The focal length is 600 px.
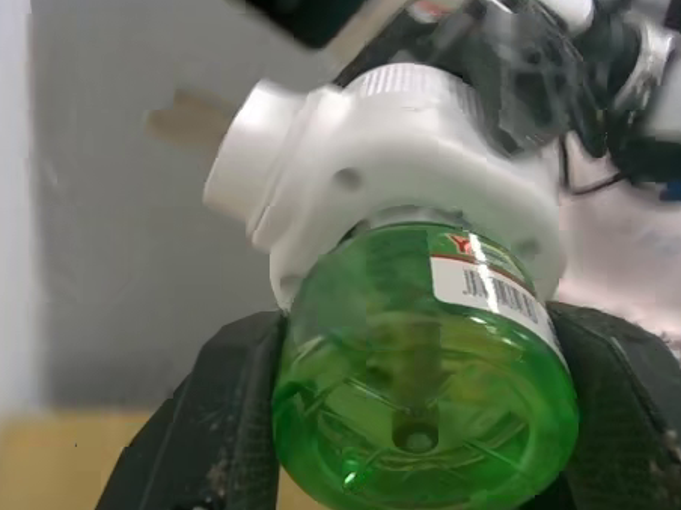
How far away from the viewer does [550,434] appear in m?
0.078

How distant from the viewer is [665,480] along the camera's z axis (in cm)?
5.9

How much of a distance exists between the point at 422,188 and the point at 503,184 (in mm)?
14

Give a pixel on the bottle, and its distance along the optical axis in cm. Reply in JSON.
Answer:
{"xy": [419, 385], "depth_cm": 7.7}

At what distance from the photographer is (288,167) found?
0.108 m

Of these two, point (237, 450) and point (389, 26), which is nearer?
point (237, 450)

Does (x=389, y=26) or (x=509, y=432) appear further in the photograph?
(x=389, y=26)

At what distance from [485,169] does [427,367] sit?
0.139 ft

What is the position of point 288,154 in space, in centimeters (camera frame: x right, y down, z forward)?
(-0.9, -1.8, 10.9)

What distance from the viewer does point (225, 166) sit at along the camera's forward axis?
11.0cm

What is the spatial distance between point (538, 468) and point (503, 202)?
4.6 cm

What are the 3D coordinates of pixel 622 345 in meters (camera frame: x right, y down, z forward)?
(0.036, 0.011, 0.074)

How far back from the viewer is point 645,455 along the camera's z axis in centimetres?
6.2

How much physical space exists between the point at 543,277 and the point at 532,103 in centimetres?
3.2

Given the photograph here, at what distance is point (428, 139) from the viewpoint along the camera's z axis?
102mm

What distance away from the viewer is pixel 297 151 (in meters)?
0.107

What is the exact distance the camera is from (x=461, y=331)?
0.239 ft

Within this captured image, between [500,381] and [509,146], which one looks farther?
[509,146]
